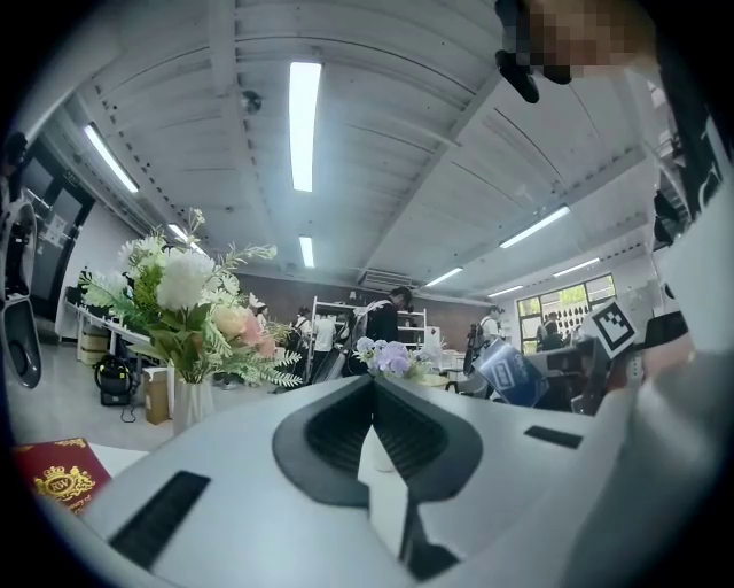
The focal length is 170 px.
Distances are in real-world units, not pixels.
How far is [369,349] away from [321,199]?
2405 millimetres

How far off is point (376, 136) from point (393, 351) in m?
1.929

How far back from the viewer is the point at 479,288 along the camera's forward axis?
4860 mm

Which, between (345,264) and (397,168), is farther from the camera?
(345,264)

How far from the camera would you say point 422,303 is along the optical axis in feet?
15.728

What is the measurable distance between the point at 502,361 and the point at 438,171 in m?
1.992

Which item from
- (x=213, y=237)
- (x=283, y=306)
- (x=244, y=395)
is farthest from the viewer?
(x=283, y=306)

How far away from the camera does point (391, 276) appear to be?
4.437 metres

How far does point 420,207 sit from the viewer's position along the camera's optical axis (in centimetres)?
226.4

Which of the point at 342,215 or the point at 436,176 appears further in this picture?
the point at 342,215

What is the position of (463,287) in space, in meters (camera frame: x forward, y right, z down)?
(5.018, 2.949, -0.185)

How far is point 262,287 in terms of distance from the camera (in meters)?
4.004

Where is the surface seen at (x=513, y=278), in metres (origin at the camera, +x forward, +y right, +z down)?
(4.254, 4.247, -0.447)

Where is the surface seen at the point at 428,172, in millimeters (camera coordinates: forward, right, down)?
(1582, 630, -1293)

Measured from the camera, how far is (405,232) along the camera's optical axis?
287.0cm

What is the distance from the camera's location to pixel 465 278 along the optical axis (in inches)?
176.04

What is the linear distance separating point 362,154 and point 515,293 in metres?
5.860

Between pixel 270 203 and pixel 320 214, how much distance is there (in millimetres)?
791

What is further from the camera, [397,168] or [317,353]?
[317,353]

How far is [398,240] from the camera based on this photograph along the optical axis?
3.112m

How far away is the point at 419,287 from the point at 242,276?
4728mm

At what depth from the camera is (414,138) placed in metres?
1.335

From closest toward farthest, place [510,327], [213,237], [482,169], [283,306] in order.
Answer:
[482,169] < [213,237] < [283,306] < [510,327]
